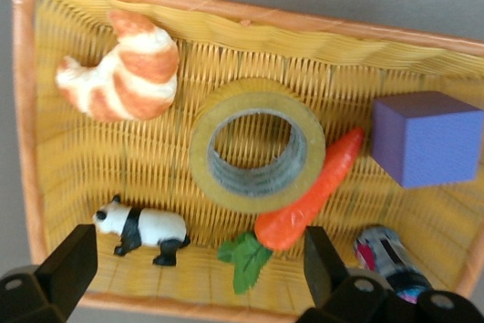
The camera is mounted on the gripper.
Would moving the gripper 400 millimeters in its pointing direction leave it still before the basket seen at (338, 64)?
No.
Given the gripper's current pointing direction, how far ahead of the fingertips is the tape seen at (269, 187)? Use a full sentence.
Ignoring sideways offset, the tape seen at (269, 187) is ahead of the fingertips along the gripper's pointing direction by 148 millimeters.
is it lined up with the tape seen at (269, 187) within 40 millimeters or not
No.
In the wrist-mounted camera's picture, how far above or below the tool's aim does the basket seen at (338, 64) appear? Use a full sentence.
The end-effector-frame vertical offset from the gripper line to the basket seen at (338, 64) comes out to 92 millimeters up.
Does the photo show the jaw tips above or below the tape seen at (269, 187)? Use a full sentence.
In the photo, the jaw tips are below the tape seen at (269, 187).
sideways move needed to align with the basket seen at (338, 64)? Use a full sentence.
Taken left-right from the claw, the basket seen at (338, 64) is located 113 millimeters to the right.
